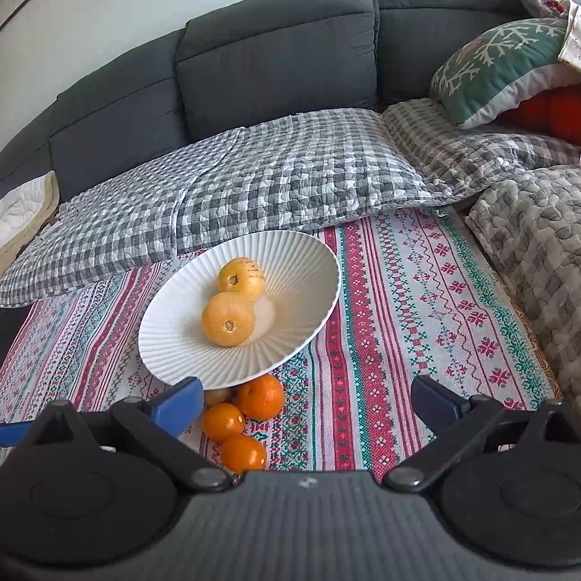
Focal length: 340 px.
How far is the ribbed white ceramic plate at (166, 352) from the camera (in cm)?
32.3
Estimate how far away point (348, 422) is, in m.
0.239
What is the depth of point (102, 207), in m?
0.596
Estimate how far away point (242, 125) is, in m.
0.818
